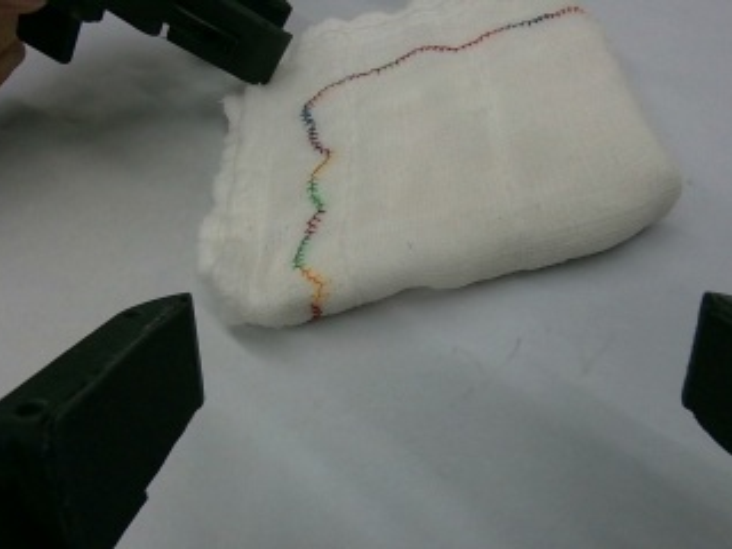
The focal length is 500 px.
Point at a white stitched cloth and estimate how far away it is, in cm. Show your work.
Pixel: (447, 161)
Opposite edges: (216, 195), (632, 97)
Span in pixels = √((632 - 216)² + (195 - 97)²) = 427 px
Real span ≈ 13.9 cm
Distance from the camera = focal length · real span / span in pixels = 500 · 13.9 / 427 = 16.3 cm
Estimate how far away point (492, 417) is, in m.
0.128
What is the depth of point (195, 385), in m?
0.088
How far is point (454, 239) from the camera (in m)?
0.142
